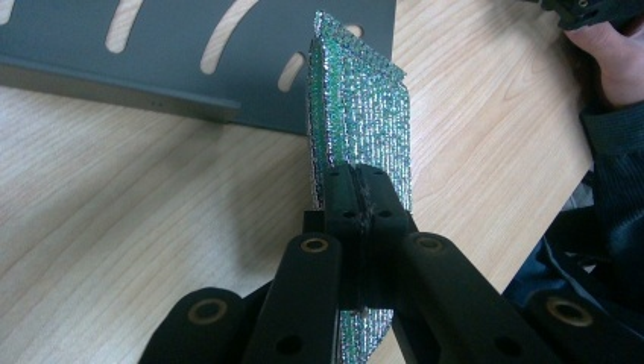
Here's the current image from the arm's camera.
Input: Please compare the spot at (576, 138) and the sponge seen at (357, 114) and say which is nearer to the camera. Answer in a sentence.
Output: Of the spot at (576, 138) and the sponge seen at (357, 114), the lower depth value goes to the sponge seen at (357, 114).
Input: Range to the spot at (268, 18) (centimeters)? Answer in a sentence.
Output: Looking through the camera, the spot at (268, 18) is about 17.9 centimeters away.
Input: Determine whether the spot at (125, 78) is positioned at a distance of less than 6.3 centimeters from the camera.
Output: nope
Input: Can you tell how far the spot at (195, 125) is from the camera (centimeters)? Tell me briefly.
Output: The depth of the spot at (195, 125) is 16.5 centimeters.
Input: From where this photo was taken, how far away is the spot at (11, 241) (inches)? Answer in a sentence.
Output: From where the picture was taken, the spot at (11, 241) is about 5.3 inches away.
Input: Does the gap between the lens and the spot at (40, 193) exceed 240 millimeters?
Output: nope
